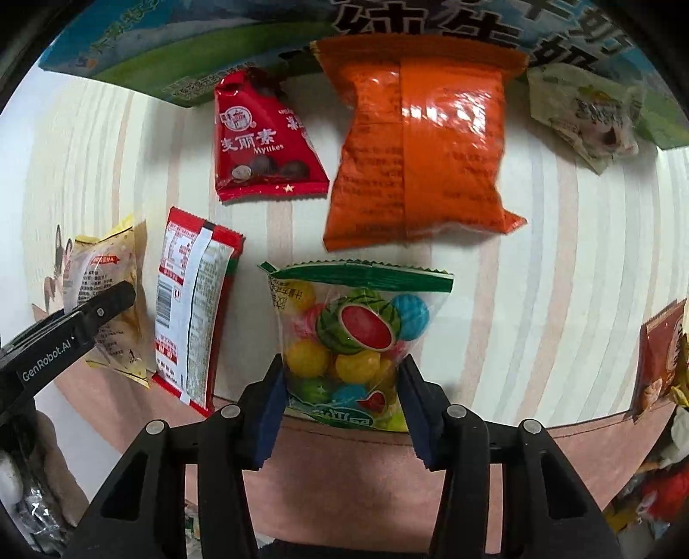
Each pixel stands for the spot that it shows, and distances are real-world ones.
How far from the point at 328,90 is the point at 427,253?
89 millimetres

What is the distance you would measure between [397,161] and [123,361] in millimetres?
239

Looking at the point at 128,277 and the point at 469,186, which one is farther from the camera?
the point at 128,277

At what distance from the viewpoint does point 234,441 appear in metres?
0.064

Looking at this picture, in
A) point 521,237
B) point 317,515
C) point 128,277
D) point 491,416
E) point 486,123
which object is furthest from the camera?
point 317,515

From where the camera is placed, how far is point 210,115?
0.362ft

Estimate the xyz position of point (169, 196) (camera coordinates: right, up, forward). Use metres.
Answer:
(-0.101, 0.057, 0.127)

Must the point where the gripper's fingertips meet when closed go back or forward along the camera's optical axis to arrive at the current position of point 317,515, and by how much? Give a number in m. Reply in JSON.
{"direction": "forward", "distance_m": 0.039}

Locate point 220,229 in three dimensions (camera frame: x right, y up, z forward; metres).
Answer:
(-0.061, 0.032, 0.122)

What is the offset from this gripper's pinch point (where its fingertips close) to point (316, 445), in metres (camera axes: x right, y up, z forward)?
(-0.016, -0.058, 0.015)

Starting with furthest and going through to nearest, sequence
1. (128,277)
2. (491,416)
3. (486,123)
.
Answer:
1. (128,277)
2. (491,416)
3. (486,123)

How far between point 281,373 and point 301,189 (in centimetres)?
7.7

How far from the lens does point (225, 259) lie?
124mm

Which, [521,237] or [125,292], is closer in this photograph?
[521,237]

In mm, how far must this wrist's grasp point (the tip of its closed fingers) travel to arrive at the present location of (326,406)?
29

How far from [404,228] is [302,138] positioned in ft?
0.184

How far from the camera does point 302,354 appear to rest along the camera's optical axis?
9.6 centimetres

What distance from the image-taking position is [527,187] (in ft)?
0.298

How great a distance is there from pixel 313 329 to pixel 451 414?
55 millimetres

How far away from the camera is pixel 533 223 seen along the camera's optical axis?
9.4cm

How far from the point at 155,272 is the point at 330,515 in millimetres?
231

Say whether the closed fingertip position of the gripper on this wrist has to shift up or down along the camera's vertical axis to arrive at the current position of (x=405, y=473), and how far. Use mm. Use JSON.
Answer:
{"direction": "down", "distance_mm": 79}

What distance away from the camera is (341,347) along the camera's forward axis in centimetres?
9.1

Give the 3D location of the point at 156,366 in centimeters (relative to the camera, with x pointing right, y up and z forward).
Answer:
(-13.7, -5.5, 15.8)

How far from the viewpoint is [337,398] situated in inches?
3.94

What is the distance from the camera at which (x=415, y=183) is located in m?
0.076

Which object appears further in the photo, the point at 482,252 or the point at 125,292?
the point at 125,292
